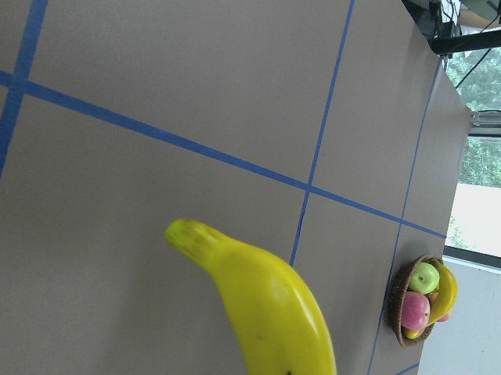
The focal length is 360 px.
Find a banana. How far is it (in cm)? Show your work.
Location: (274, 312)
Edge pixels: (228, 314), (296, 272)
Size in the image = √((296 - 228)² + (314 - 272)²) = 80 px
Real size ≈ 4.5 cm
Distance from the camera = focal length · real size / size in the image = 360 · 4.5 / 80 = 20.2 cm
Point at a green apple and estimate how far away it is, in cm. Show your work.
Location: (425, 279)
Edge pixels: (420, 293), (430, 264)
Size in the image = √((430 - 420)² + (293 - 264)²) = 31 px
Real size ≈ 7.2 cm
Distance from the camera = focal length · real size / size in the image = 360 · 7.2 / 31 = 83.6 cm
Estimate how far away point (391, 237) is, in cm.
80.7
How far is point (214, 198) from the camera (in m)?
0.42
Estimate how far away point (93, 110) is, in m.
0.31
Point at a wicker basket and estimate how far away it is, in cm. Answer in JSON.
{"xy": [395, 304], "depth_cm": 83.6}
